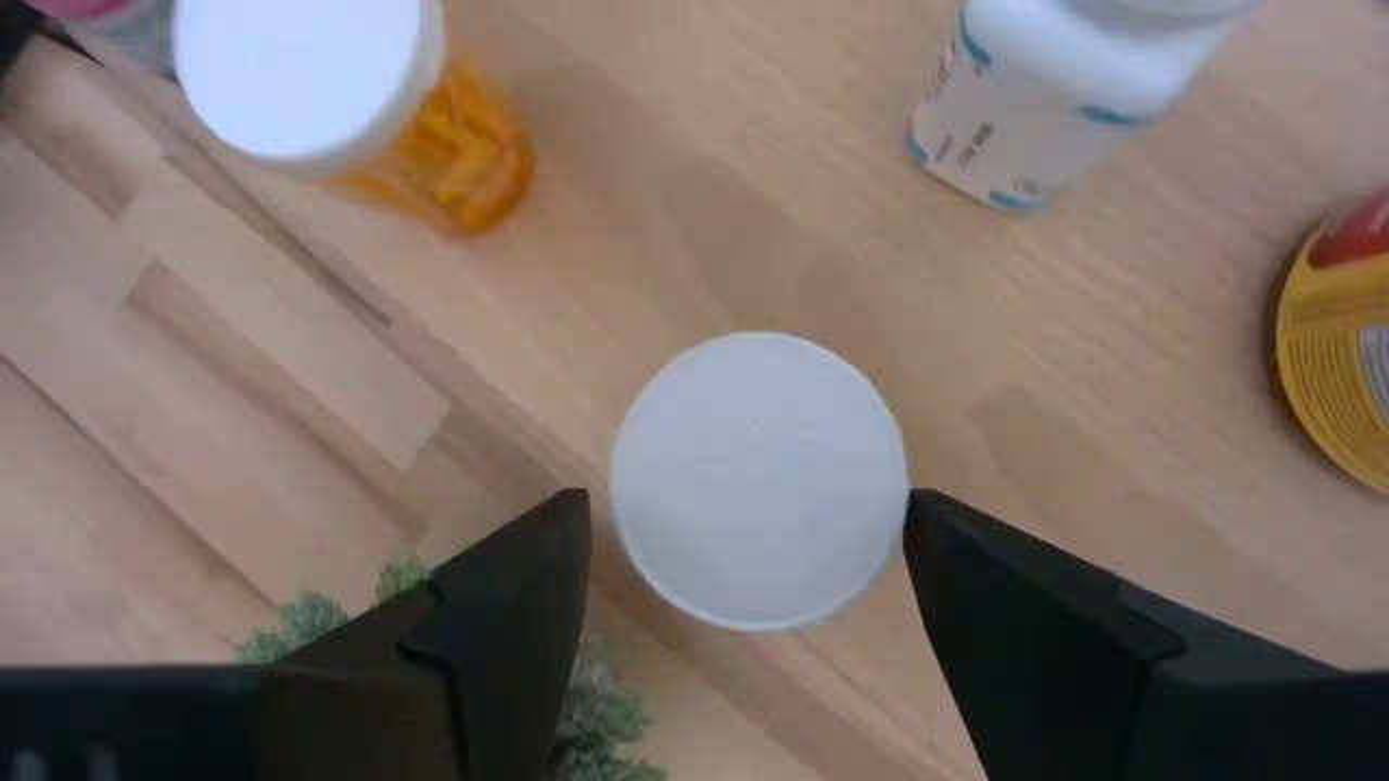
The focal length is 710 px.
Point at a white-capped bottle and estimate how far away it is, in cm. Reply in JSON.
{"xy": [758, 478], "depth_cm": 10.4}
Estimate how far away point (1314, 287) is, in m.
0.14
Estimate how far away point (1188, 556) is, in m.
0.16
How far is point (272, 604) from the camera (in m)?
0.35
